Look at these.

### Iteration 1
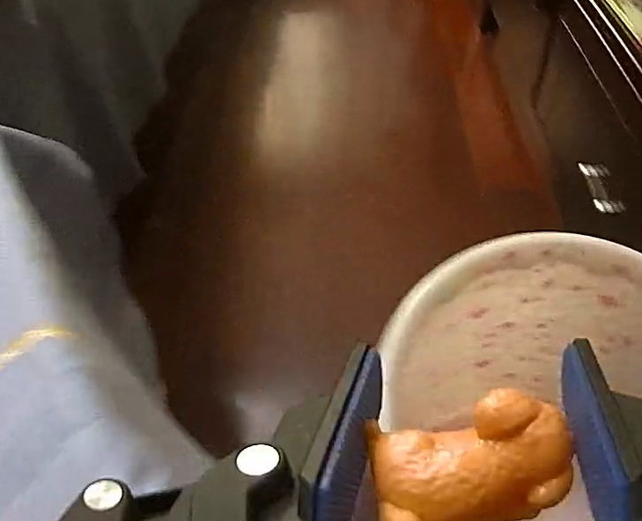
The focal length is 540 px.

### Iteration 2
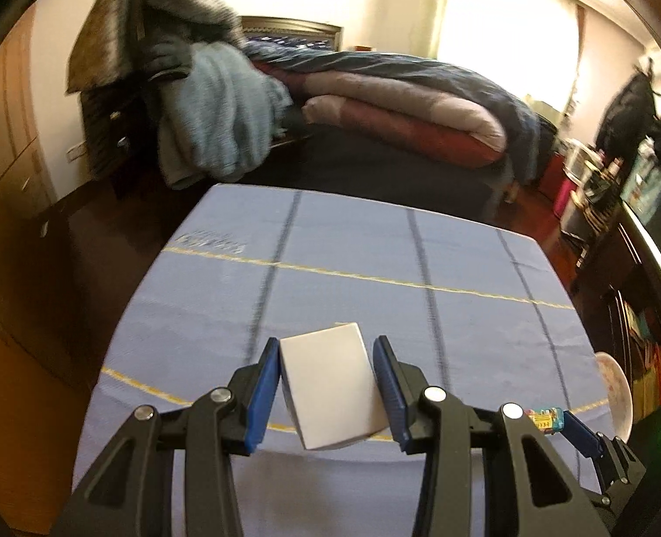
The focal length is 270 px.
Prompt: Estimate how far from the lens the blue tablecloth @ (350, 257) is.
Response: roughly 29.8 centimetres

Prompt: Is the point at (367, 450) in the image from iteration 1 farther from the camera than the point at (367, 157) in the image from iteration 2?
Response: no

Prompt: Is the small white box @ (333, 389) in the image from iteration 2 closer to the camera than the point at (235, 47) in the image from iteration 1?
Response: yes

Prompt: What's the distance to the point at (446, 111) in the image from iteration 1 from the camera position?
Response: roughly 105.4 centimetres

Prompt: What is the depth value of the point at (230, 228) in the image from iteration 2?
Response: roughly 31.2 centimetres

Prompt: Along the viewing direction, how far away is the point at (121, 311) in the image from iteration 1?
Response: roughly 52.9 centimetres

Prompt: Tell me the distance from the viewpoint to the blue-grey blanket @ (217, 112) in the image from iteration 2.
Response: roughly 46.6 centimetres

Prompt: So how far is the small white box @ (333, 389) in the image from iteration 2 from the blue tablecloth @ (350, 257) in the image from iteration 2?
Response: roughly 21.0 centimetres

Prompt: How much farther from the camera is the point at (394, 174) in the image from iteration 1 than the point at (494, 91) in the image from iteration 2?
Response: 54.1 centimetres

